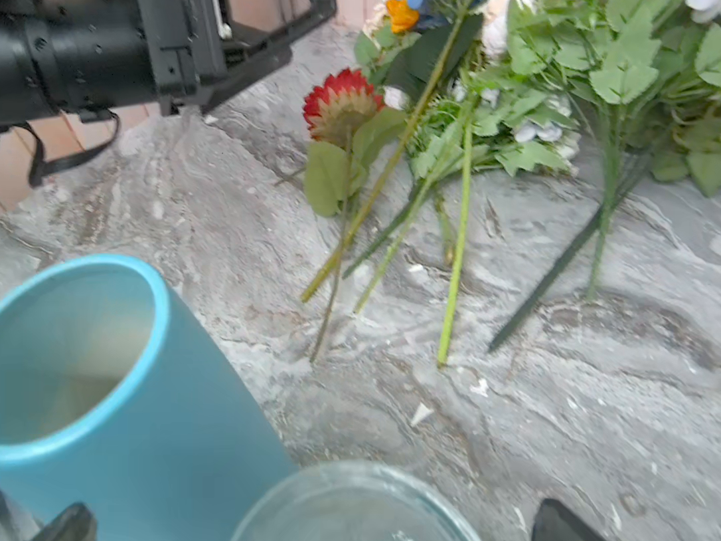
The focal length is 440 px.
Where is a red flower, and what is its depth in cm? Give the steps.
Position in the image: (343, 104)
Edge pixels: (312, 136), (366, 79)
Apparent size = √((366 - 312)² + (136 - 79)²) = 79 px
Real size ≈ 8.3 cm
Distance from the camera = focal length × real size / apparent size = 440 × 8.3 / 79 = 46.2 cm
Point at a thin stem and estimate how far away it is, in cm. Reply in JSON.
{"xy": [467, 159], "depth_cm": 42.4}
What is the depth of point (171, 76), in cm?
22.0
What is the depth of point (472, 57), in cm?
48.7
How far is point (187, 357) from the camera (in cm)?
14.1
